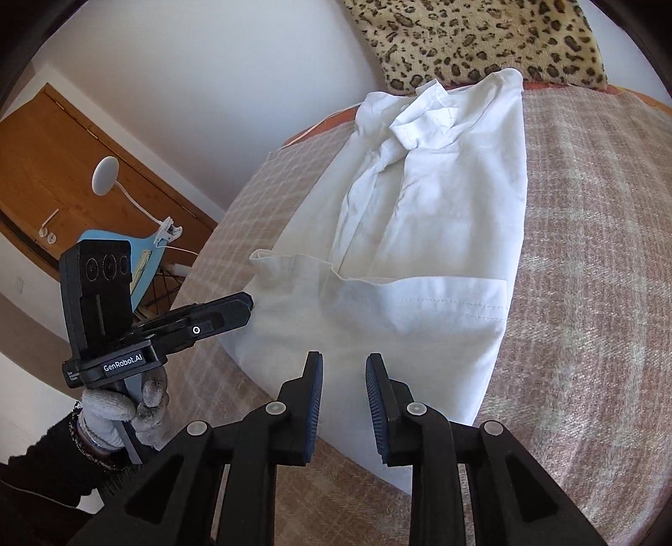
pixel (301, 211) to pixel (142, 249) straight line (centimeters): 83.3
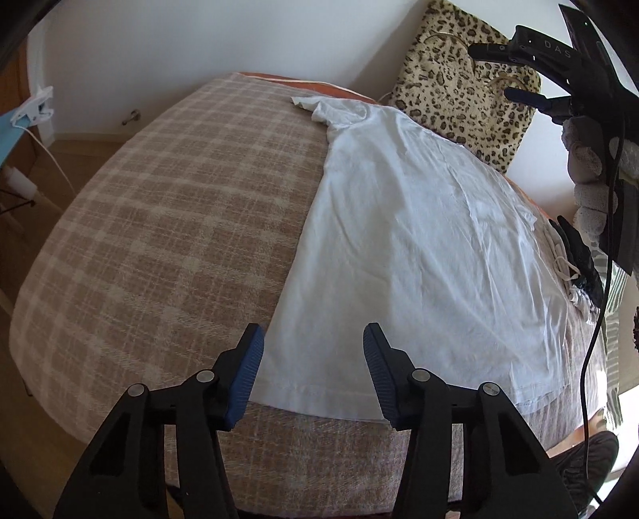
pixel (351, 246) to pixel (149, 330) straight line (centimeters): 15.7
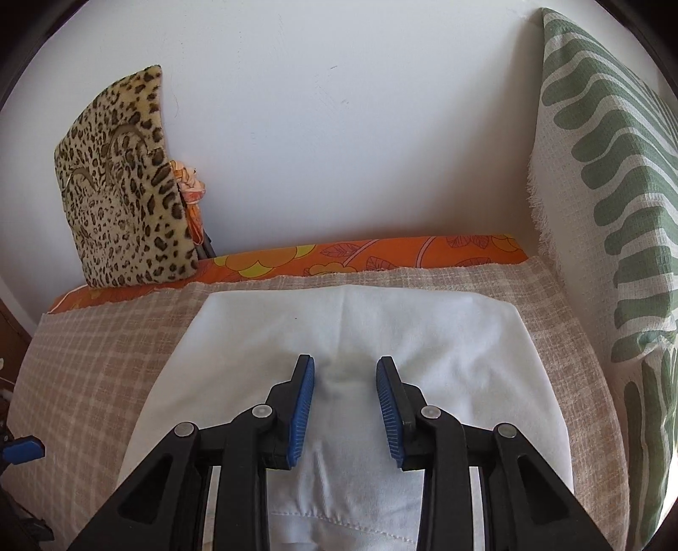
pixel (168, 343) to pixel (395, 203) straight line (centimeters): 35.4
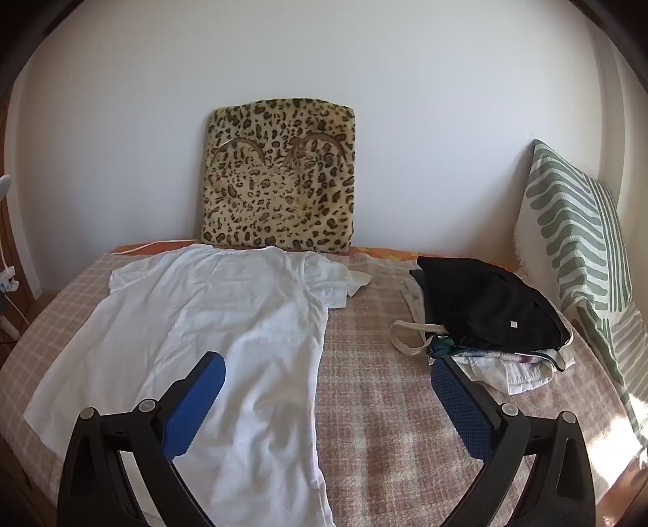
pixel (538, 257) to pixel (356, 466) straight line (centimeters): 73.9
